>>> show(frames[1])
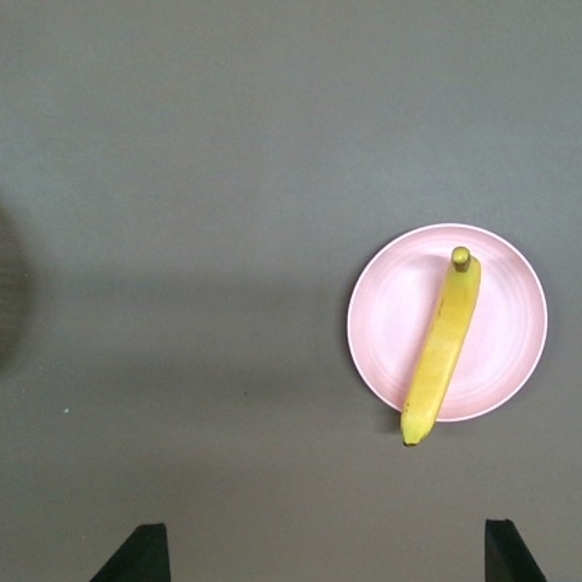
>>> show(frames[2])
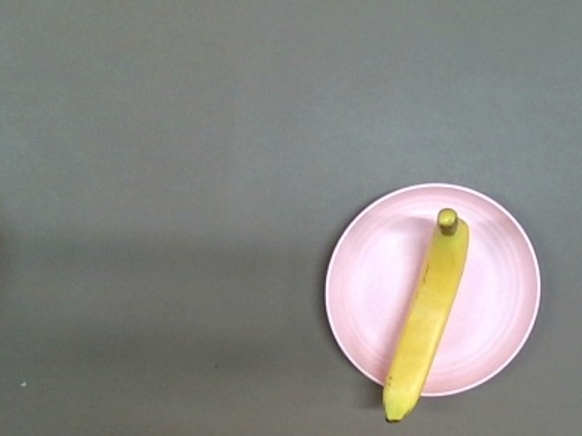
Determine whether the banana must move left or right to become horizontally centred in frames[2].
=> left
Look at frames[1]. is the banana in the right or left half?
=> right
